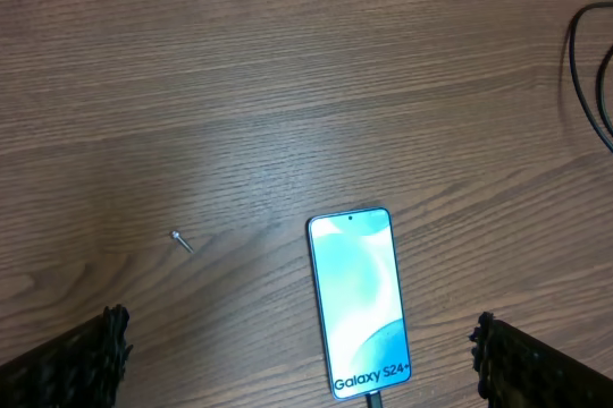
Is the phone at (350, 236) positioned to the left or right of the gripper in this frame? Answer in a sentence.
The lateral correction needed for the phone is to the right.
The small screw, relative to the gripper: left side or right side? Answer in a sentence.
To bring the tool in line with the small screw, nudge it left.
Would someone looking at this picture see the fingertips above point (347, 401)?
Yes.
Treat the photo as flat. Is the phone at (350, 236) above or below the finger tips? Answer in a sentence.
The phone at (350, 236) appears above the finger tips in the photo.
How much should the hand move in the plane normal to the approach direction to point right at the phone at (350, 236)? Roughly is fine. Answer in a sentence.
The in-plane displacement from the gripper axis to the phone at (350, 236) amounts to 4 cm right and 9 cm down.
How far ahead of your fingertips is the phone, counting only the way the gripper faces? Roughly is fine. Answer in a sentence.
The fingertips would draw even with the phone after a forward move of 20 cm.
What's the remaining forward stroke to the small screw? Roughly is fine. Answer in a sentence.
The gripper's remaining advance to be level with the small screw is 18 cm.
